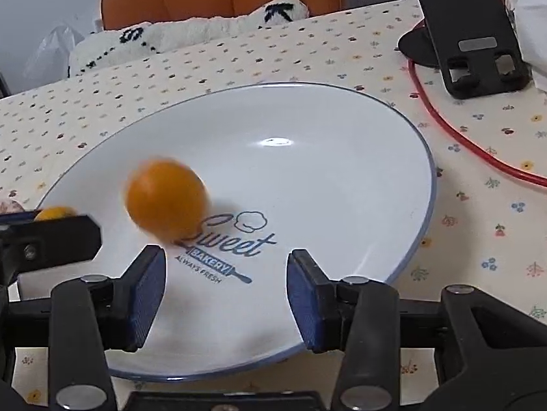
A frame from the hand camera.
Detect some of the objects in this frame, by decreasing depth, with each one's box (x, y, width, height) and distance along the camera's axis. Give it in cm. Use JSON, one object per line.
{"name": "white plastic bag", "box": [23, 23, 61, 67], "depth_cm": 161.3}
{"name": "white plate", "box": [42, 83, 394, 298], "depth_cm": 25.5}
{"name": "orange fruit", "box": [124, 159, 84, 84], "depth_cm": 23.5}

